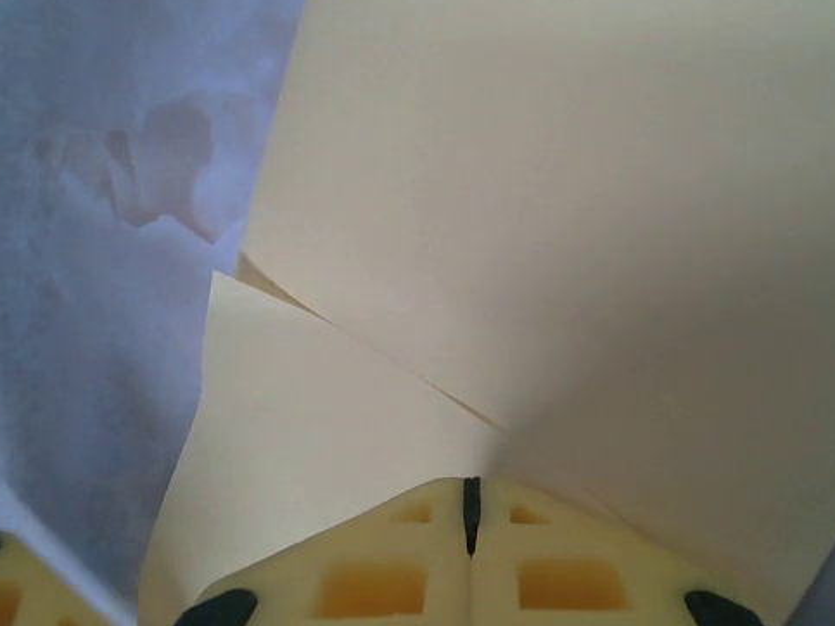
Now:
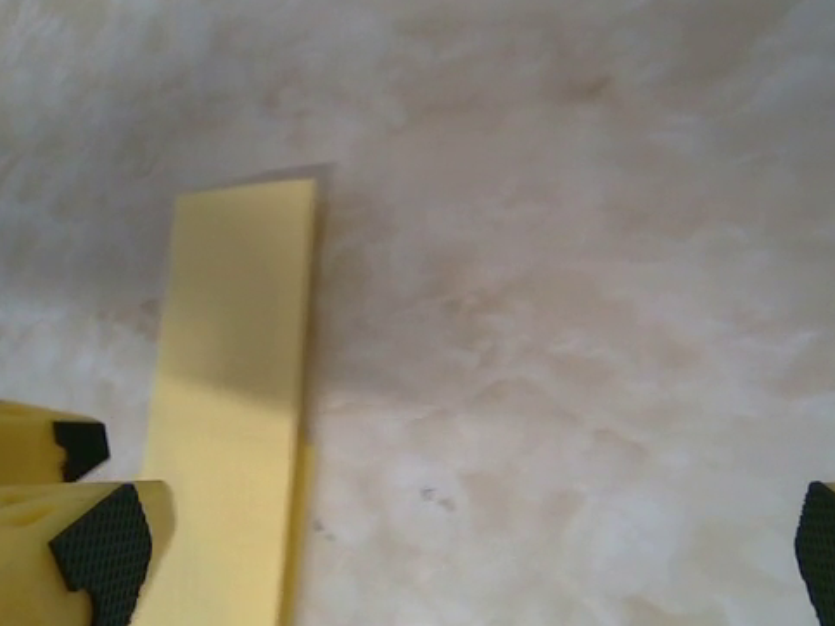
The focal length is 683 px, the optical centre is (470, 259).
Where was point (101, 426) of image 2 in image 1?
moved
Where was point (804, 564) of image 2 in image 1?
on the gripper
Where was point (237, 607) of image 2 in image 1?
out of view
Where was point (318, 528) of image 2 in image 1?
out of view
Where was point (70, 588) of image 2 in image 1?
on the gripper
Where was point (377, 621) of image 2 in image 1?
out of view
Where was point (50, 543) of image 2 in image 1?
on the gripper
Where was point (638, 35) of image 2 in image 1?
out of view
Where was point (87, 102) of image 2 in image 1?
out of view
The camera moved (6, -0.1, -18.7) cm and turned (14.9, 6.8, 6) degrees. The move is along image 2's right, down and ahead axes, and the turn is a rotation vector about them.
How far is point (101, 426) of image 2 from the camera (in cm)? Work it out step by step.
Same point in image 1: it moved, so can't triangulate
Depth ≈ 22.5 cm
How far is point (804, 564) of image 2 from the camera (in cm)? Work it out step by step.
Same point in image 1: it moves with the camera, so can't triangulate
Depth ≈ 9.3 cm
